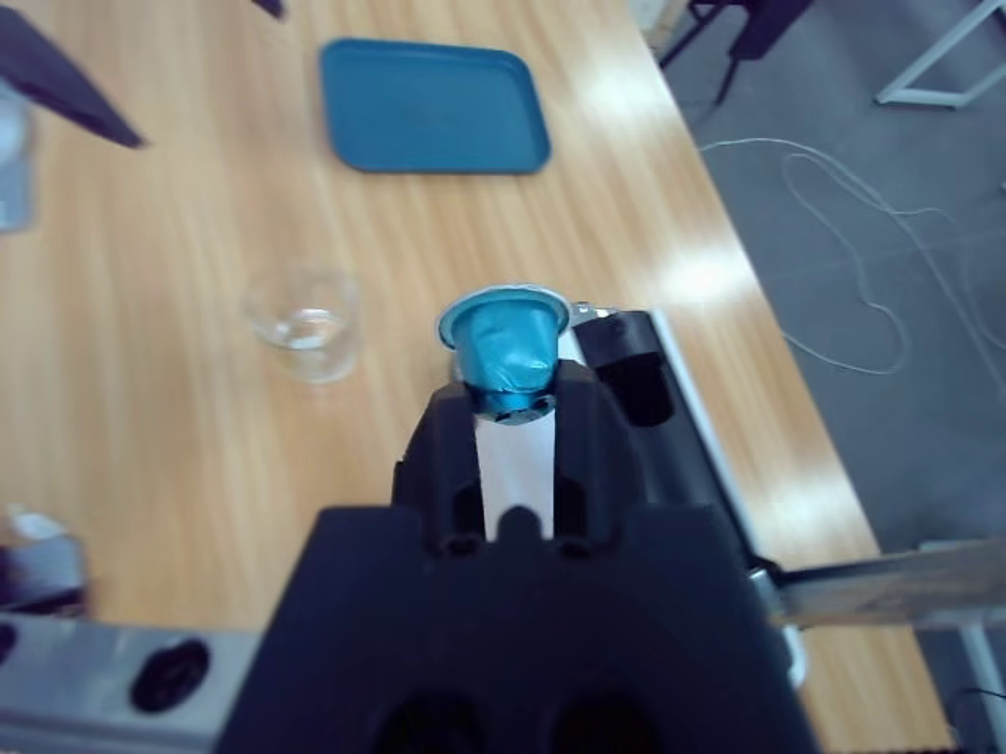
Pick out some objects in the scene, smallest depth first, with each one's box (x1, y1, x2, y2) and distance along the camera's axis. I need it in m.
clear glass cup: [244, 261, 360, 383], 0.411 m
blue tray: [321, 39, 550, 173], 0.499 m

